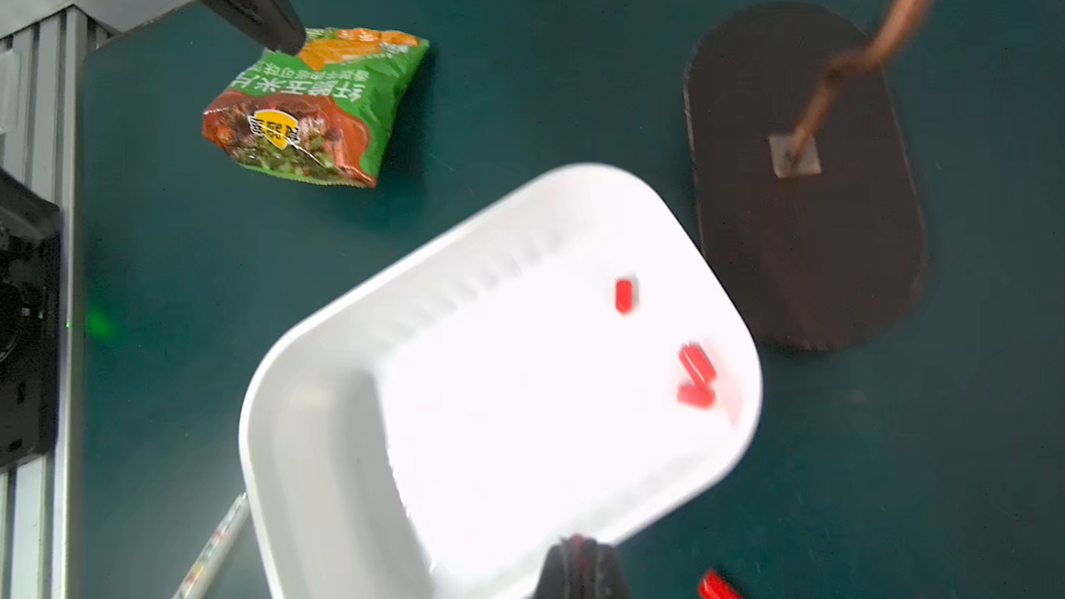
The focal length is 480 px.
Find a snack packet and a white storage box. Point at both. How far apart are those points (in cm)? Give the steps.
Snack packet: at (301, 121), depth ≈ 31.2 cm
White storage box: at (467, 420), depth ≈ 29.9 cm
Gap across the image ≈ 21.1 cm
Depth gap = 31.2 - 29.9 = 1.3 cm
Distance = √(gap across the image² + depth gap²) = √(21.1² + 1.3²) = 21.1 cm
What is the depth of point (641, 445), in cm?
28.0
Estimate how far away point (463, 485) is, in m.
0.287
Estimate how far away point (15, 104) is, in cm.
44.9
